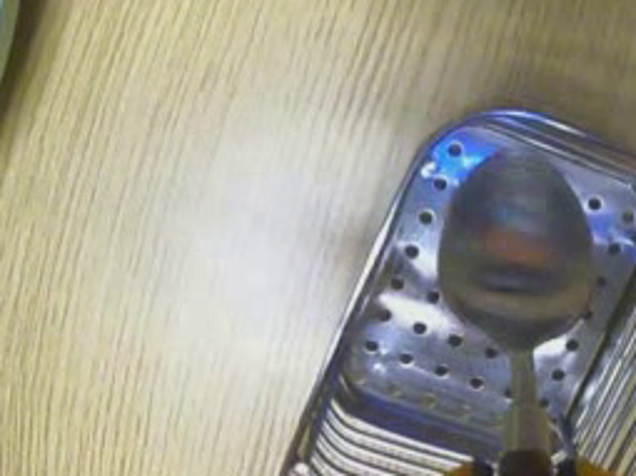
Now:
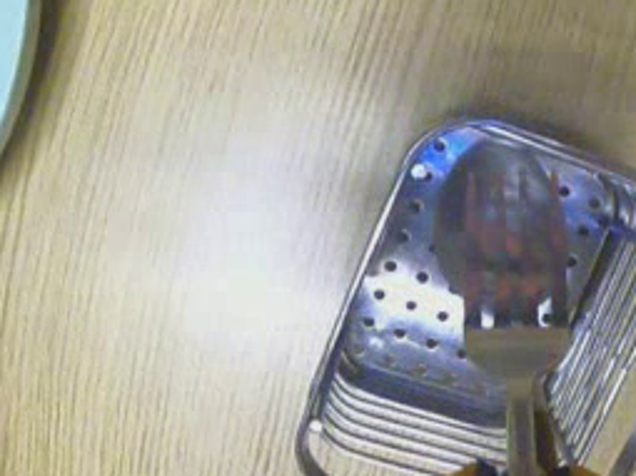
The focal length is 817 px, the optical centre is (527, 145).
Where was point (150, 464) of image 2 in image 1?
out of view
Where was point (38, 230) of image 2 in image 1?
[13, 232]
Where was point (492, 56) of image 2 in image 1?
[516, 50]
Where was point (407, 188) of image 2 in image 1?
[418, 194]
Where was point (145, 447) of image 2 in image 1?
[124, 472]
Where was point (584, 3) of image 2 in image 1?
out of view
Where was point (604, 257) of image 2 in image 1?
out of view
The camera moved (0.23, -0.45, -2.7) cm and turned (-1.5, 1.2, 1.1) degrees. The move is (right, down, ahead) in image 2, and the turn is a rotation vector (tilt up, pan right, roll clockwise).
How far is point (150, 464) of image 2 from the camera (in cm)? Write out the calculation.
In image 1: out of view, so can't triangulate
Depth ~ 24.8 cm
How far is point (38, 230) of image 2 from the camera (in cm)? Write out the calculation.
In image 1: (13, 232)
Lens distortion: too large to triangulate
Depth ~ 24.2 cm
